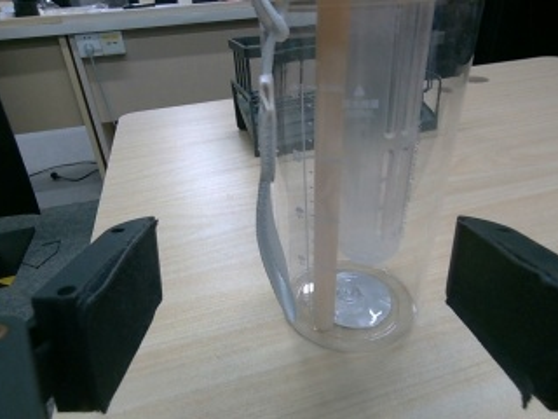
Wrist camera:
At what distance from the camera does the tumbler @ (356,164) appear? -> approx. 0.133 m
Which is farther away in this picture, pixel (464,159) or pixel (175,210)? -> pixel (464,159)
What's the distance to pixel (46,222) from the camera position? -> approx. 1.533 m
Give the depth of pixel (128,35) relative to the camera. -> approx. 1.465 m
Between pixel (464,159) and the tumbler @ (356,164), how far is it? -> approx. 0.279 m
